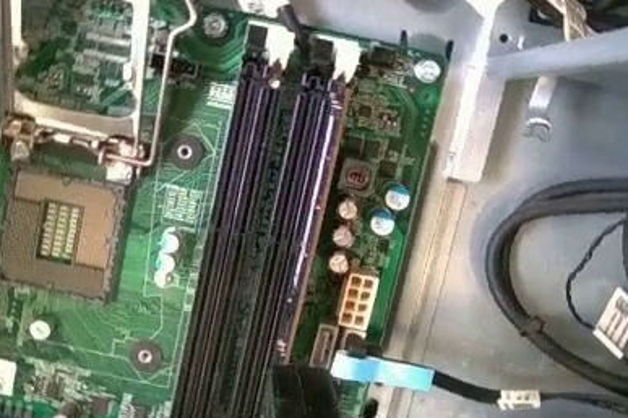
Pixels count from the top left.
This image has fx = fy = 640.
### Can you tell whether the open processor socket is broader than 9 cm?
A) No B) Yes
A)

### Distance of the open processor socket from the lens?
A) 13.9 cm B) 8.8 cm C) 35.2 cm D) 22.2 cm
D)

